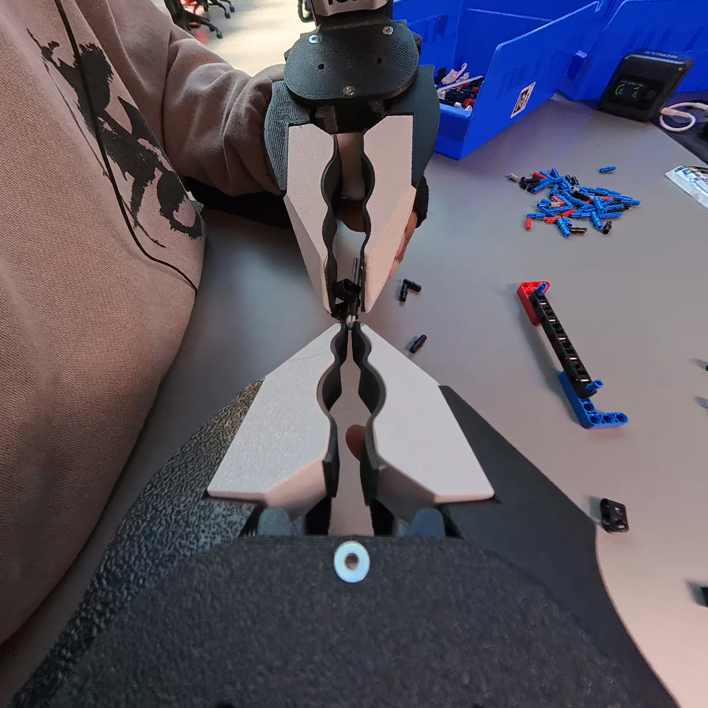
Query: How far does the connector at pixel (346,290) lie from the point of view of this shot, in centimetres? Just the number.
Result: 14.6
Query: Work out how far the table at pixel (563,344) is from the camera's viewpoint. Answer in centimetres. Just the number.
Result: 19.9
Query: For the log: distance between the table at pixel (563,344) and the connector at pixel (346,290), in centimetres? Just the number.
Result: 15.6
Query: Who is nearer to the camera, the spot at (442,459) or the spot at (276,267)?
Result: spot at (442,459)
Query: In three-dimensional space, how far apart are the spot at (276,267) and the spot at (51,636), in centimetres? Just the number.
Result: 25.6
